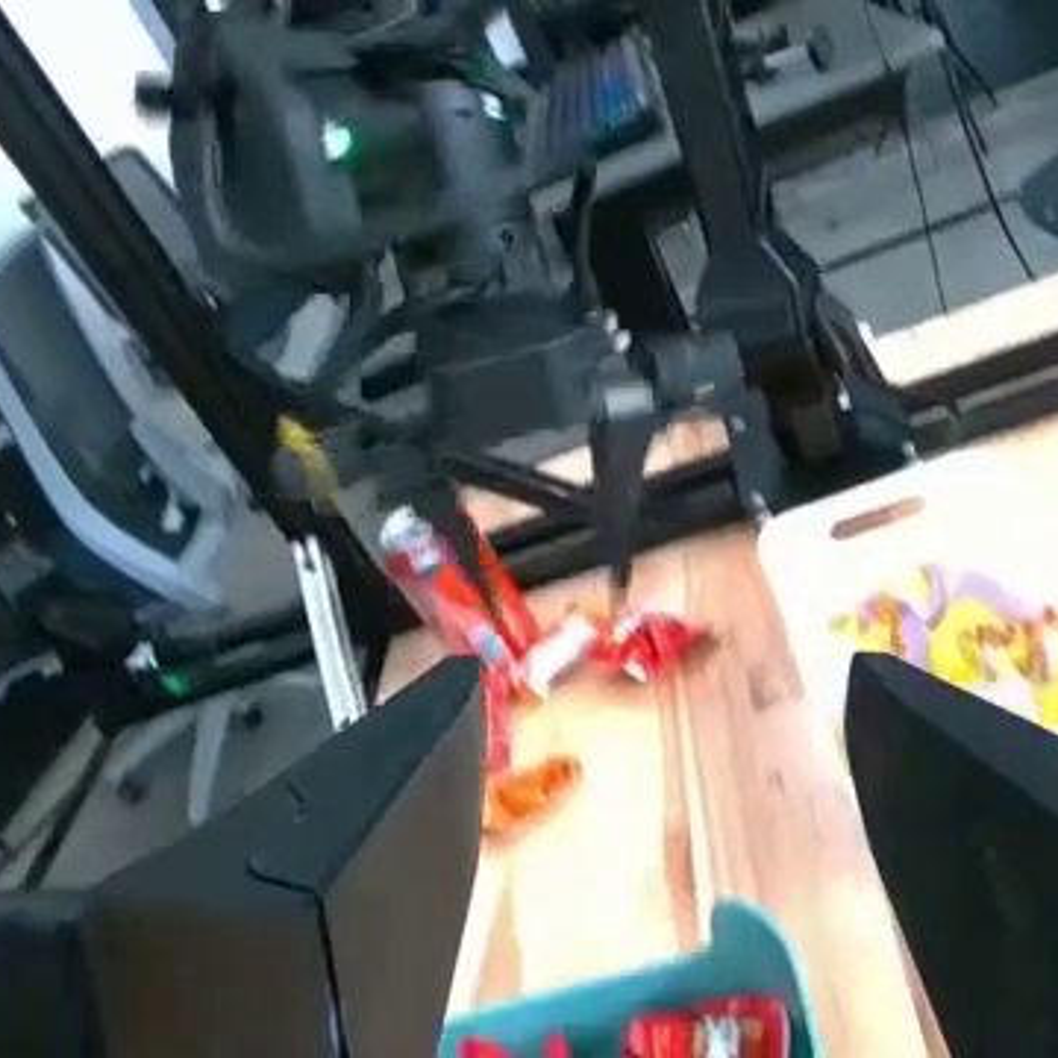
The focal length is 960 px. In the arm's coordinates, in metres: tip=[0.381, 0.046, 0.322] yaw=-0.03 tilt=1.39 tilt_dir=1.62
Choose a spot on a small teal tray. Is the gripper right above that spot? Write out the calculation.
Small teal tray: pixel (745, 965)
Where the gripper would land: below the picture
Offset right in the picture: about -0.060 m
Offset up in the picture: about 0.147 m
Picture right, in the arm's axes = (cos(yaw), sin(yaw)) = (cos(-0.03), sin(-0.03)) = (1.000, -0.030)
Picture up, in the arm's axes = (-sin(yaw), cos(yaw)) = (0.030, 1.000)
Move = offset right * picture right + offset up * picture up = -0.060 * (1.000, -0.030) + 0.147 * (0.030, 1.000) = (-0.056, 0.149) m
Target = tip + move = (0.381, 0.046) + (-0.056, 0.149) = (0.325, 0.195) m
Length of the move = sqrt((-0.056)^2 + 0.149^2) = 0.159 m
Lined up (within 0.02 m)? 0.159 >= 0.02, so no
